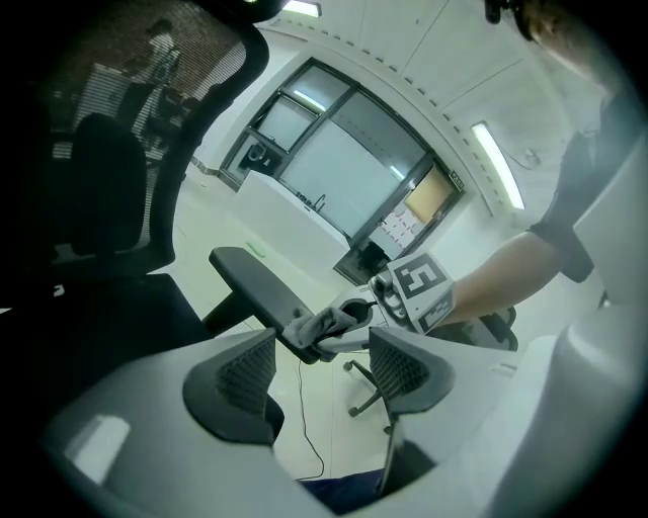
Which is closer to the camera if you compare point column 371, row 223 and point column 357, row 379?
point column 357, row 379
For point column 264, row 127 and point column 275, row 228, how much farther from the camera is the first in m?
about 0.33 meters
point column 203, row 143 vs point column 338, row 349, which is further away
point column 203, row 143
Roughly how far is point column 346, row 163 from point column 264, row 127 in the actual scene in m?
about 1.55 meters
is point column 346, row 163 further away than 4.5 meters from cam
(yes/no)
no
